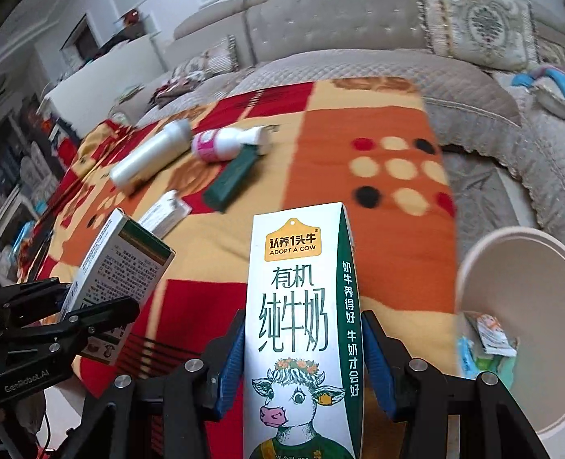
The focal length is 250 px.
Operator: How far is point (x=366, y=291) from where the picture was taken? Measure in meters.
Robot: About 0.170 meters from the camera.
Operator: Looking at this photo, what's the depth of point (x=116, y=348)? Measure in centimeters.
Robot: I'd say 13.2 centimeters.
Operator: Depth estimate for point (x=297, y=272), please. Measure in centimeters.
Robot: 10.3 centimeters or so.
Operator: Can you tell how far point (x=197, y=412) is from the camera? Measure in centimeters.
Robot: Approximately 5.4 centimeters.
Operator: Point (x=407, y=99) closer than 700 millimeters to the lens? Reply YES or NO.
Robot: YES.
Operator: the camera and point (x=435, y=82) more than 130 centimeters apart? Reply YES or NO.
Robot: NO.
